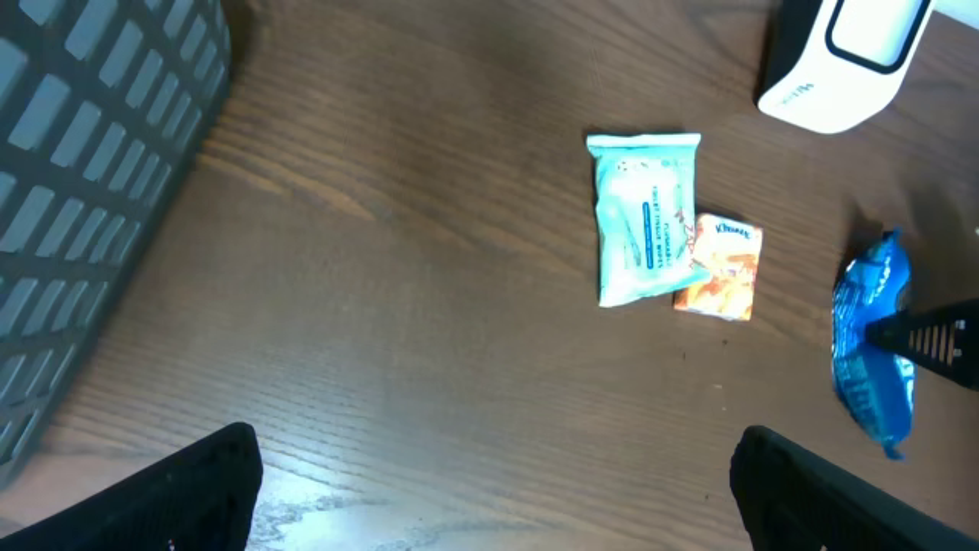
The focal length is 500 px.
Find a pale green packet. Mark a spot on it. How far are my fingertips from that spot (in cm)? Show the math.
Where the fingertips would meet: at (489, 452), depth: about 9.5 cm
Pale green packet: at (644, 163), depth: about 36.8 cm
Forward = object depth - fingertip depth = 36.8 - 9.5 = 27.3 cm
Right of the fingertips: about 11.3 cm
Down from the fingertips: about -11.8 cm
Distance = sqrt(forward^2 + right^2 + down^2) = sqrt(27.3^2 + 11.3^2 + (-11.8)^2) = 31.8 cm
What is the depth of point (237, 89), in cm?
33.4
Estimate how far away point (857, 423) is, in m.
0.427
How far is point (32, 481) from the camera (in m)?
0.292
